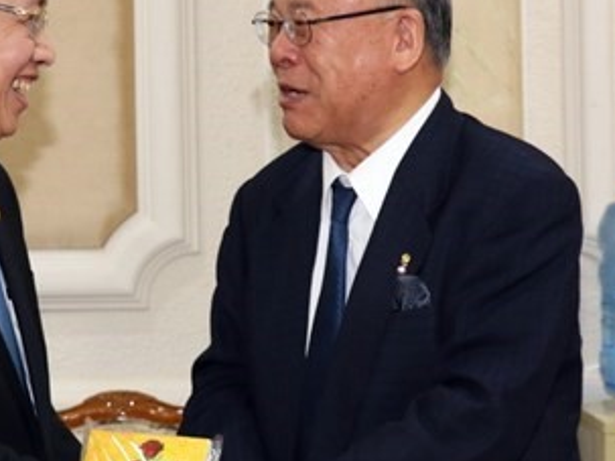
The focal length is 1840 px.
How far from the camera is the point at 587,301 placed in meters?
5.19

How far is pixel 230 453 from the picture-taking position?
2838mm

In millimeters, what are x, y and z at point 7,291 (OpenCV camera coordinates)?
(-433, 88, 2638)

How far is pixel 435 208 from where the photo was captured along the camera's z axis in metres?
2.64

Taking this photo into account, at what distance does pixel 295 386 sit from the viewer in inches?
105

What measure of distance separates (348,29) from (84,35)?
97.0 inches

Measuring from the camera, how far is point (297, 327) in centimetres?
270

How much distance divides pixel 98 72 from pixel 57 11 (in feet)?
0.67

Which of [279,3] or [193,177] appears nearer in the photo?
[279,3]

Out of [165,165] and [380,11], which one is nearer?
[380,11]

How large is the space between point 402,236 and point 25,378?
1.86 ft

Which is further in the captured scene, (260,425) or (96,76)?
(96,76)

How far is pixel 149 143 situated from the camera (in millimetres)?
5164

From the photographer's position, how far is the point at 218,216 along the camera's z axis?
17.1 ft

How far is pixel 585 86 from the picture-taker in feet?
16.8

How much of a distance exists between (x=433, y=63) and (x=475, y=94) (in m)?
2.13

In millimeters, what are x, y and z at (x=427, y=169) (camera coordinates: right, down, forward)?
(173, -88, 2680)

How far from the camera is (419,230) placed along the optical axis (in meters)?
2.61

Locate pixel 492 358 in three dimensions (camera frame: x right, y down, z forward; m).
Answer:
(0.25, 0.18, 2.54)

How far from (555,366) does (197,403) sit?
65 cm

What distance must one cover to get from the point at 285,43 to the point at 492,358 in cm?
65
